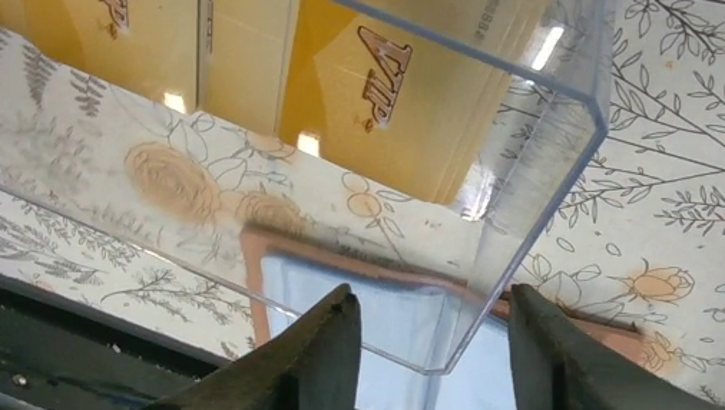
- Let me know the depth of the spot at pixel <76, 58>.
Options: 21 cm | 45 cm | 96 cm
- 21 cm
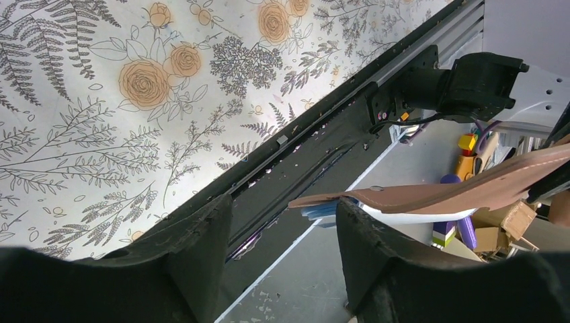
- Let me know the depth of the spot at pixel <142, 161>.
Options: 48 cm | 26 cm | 14 cm
- 26 cm
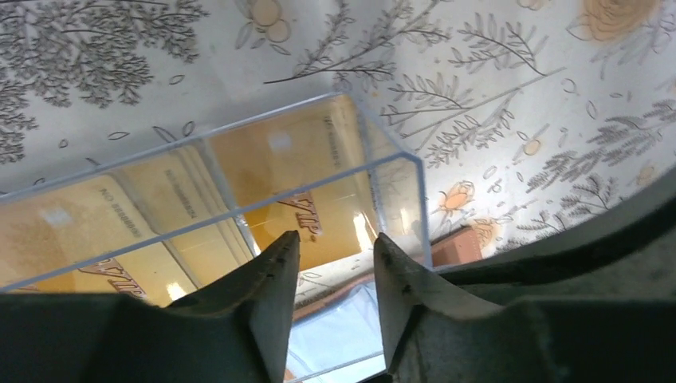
- Let me know the depth of the spot at pixel <301, 135>.
Options: 15 cm | 21 cm
- 15 cm
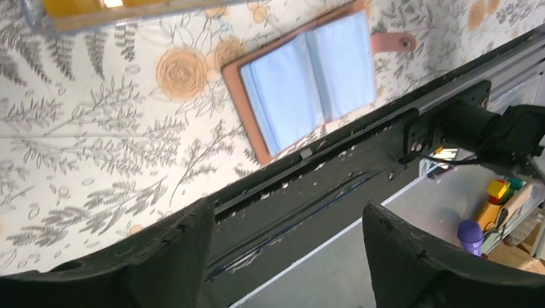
- Let me know the depth of the spot at pixel <239, 197>.
Options: 18 cm | 35 cm
- 35 cm
